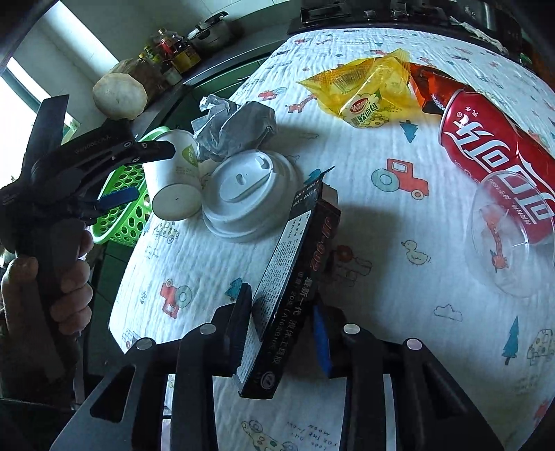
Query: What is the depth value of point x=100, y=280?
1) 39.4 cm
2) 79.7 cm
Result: 1
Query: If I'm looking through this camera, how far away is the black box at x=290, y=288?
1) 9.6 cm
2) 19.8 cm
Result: 1
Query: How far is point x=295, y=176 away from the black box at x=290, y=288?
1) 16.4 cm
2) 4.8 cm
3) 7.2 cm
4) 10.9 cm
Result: 4
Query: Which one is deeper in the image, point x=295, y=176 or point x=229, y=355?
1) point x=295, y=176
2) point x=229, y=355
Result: 1
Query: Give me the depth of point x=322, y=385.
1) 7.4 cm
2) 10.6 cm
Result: 2
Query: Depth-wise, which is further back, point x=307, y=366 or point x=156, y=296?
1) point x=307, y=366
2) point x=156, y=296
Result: 2
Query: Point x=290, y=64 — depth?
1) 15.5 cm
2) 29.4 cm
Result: 2
